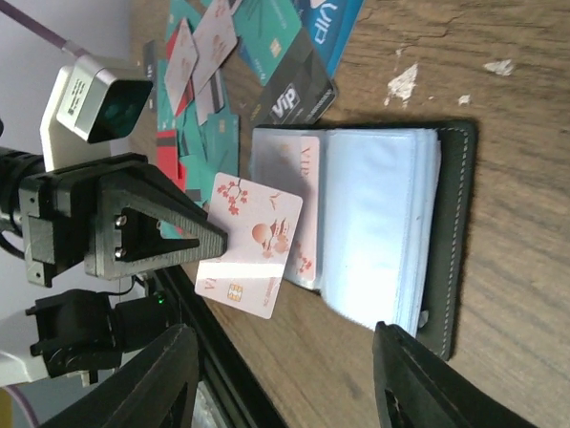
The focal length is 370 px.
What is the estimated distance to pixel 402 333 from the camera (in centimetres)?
8.5

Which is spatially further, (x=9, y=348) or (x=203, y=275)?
(x=9, y=348)

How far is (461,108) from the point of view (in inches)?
5.91

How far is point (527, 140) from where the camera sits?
5.21 inches

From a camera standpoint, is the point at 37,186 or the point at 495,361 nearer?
the point at 495,361

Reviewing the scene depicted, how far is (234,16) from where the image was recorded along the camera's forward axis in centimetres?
28.4

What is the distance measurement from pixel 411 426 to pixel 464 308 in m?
0.096

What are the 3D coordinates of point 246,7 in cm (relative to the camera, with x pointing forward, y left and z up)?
(26.9, 2.8, 15.1)

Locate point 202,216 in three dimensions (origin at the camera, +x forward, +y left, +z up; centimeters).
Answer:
(23.1, 5.1, -0.1)

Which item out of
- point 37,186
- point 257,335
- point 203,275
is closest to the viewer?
point 37,186

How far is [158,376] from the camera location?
0.071m

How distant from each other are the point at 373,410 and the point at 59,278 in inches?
27.73

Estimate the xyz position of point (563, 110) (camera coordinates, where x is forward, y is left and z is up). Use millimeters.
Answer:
(123, -92, 34)

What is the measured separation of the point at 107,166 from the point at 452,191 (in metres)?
0.196

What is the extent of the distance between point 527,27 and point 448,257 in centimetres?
8.9

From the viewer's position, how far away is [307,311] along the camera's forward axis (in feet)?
0.819

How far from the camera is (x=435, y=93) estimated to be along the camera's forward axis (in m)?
0.158

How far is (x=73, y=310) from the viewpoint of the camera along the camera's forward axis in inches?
16.07

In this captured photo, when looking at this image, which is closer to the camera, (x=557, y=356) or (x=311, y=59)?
(x=557, y=356)

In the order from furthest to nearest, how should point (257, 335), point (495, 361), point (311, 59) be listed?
point (257, 335) → point (311, 59) → point (495, 361)

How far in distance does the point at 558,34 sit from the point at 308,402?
0.246 m

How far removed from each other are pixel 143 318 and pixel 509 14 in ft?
1.474

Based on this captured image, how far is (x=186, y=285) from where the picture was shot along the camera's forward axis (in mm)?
444
